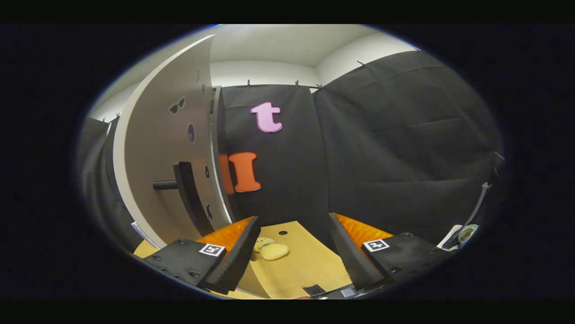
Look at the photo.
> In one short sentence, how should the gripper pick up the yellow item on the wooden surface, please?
Please close the jaws gently around its sides and lift it slowly.
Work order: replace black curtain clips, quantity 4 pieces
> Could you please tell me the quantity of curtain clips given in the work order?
4 pieces
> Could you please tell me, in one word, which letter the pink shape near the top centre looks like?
T
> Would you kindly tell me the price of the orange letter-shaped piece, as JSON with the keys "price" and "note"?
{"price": null, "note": "The price can't be told from the photo."}
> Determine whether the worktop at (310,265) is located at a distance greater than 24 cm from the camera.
Yes.
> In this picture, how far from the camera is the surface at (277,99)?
Estimated at 99.9 cm.
